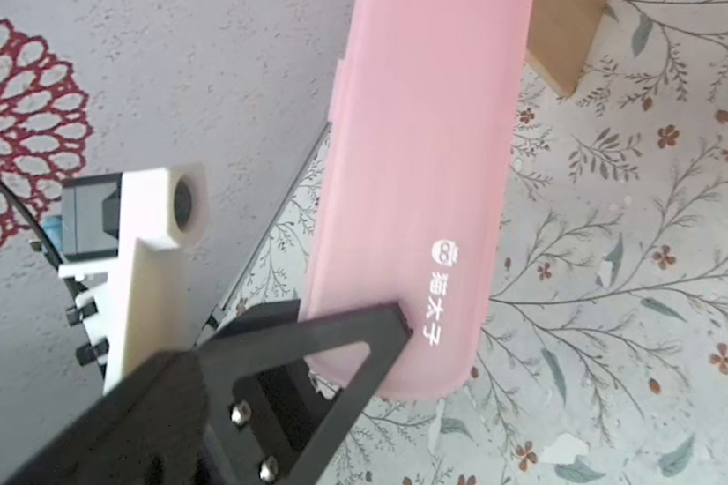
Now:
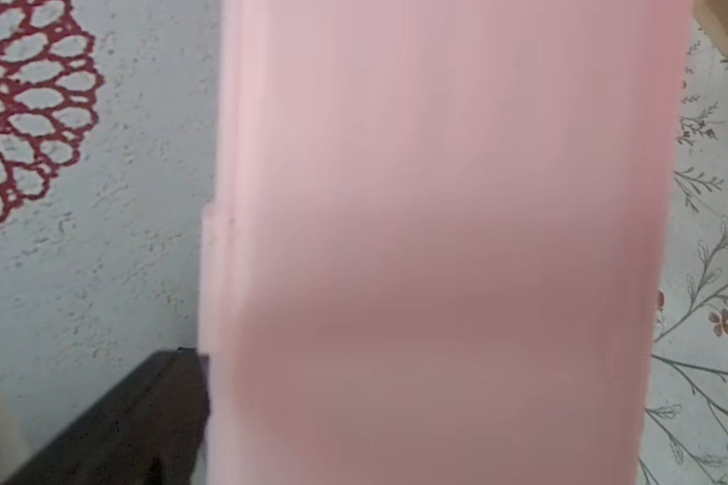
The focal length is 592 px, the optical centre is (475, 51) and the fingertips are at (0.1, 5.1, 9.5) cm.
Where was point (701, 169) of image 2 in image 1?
[539, 172]
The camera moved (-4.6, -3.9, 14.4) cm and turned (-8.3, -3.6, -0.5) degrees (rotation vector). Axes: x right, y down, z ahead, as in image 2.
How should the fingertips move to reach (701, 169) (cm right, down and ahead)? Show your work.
In image 1: (539, 172)
Lens distortion: small
Without the rotation = (539, 172) rotated by (8.3, 3.6, 0.5) degrees = (575, 86)
Disparity in x = 575 - 701 = -126 px
Pixels from centre = 575 - 475 = 100 px
Depth = (focal length * move right - pixels from centre * move ahead) / disparity = (592 * (-4.6) - 100 * 14.4) / (-126) = (-2723.2 - 1440) / (-126) = -4163.2 / (-126) = 33.0 cm
Right of the camera ~ 12.6 cm
Down from the camera ~ 6.2 cm
From the fingertips = (right, down, depth) - fingertips = (12.6, 6.2, 33.0) - (0.1, 5.1, 9.5) = (12.5, 1.1, 23.5) cm
Between the fingers? no
